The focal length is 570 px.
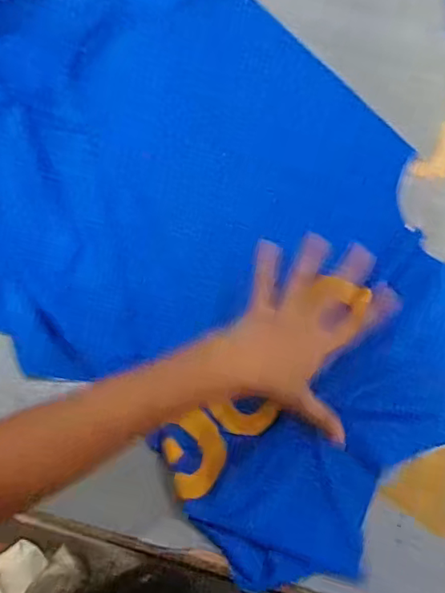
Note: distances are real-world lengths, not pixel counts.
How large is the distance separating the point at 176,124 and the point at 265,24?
0.169 meters

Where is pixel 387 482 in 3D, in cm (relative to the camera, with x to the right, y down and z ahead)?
(13.4, 15.0, 43.9)

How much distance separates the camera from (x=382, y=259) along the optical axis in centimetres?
50.0

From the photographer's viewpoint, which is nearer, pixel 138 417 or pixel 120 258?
pixel 138 417

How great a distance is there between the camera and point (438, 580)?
417 mm

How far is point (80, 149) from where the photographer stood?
1.838ft

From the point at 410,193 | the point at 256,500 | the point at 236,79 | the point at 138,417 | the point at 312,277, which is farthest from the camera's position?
the point at 236,79

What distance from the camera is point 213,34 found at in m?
0.647

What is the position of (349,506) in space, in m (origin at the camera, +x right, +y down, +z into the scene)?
(0.101, 0.168, 0.431)

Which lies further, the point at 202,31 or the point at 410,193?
the point at 202,31

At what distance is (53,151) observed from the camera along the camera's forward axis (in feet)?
1.830

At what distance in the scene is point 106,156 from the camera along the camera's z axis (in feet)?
1.828

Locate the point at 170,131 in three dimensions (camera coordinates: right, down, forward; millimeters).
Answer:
(-48, -153, 580)

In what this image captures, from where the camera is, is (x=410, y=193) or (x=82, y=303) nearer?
(x=82, y=303)

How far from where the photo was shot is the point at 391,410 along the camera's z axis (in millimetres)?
452

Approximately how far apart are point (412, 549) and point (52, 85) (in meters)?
0.525

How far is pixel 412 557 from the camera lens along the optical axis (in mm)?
419

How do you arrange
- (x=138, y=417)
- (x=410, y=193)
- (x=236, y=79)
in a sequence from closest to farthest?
(x=138, y=417) < (x=410, y=193) < (x=236, y=79)

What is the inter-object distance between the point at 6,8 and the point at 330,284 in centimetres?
41.3

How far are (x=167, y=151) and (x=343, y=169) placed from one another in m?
0.168

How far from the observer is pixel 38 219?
1.739ft

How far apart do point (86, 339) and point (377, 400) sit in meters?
0.250

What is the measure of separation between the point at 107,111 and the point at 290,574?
44.8cm
